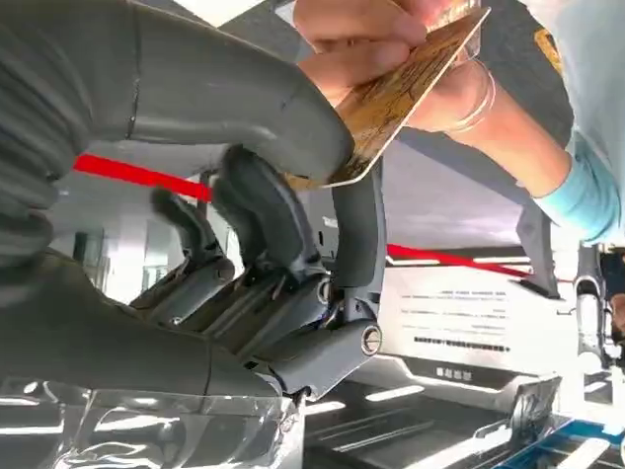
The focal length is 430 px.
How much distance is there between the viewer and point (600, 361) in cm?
147.9

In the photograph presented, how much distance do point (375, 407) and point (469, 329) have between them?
1714mm

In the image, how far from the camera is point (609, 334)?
1.49 m

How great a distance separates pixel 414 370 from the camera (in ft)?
20.80

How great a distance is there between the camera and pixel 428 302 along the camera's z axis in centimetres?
630.1

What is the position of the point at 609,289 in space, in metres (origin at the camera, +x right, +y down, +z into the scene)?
(1.114, 0.207, 1.505)

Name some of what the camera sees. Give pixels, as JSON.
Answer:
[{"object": "brownish patterned card", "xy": [402, 92]}]

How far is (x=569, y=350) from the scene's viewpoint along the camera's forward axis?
203.84 inches

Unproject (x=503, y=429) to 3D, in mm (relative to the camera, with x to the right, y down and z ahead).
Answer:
(1806, 1854, 3875)

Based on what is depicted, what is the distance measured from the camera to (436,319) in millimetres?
6207

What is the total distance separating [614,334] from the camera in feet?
4.81

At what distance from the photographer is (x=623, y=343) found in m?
1.42
